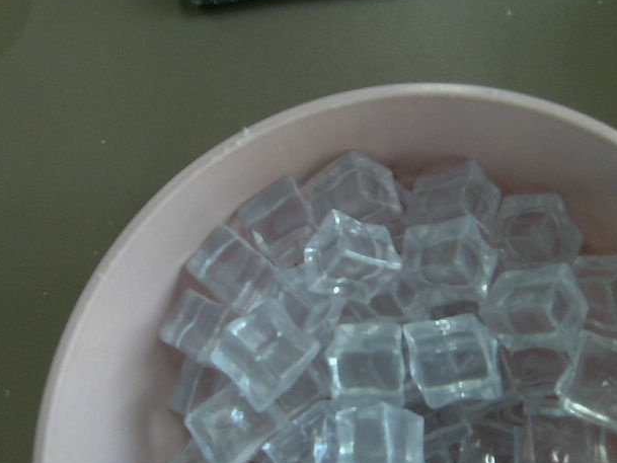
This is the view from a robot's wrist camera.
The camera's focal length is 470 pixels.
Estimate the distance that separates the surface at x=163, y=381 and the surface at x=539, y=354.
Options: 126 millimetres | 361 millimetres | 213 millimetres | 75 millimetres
126 millimetres
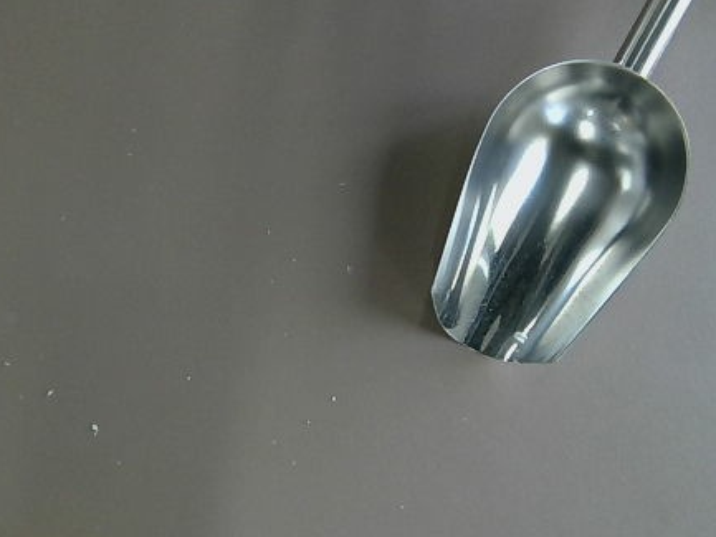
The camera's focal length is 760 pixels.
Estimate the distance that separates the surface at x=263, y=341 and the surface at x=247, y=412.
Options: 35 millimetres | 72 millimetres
35 millimetres
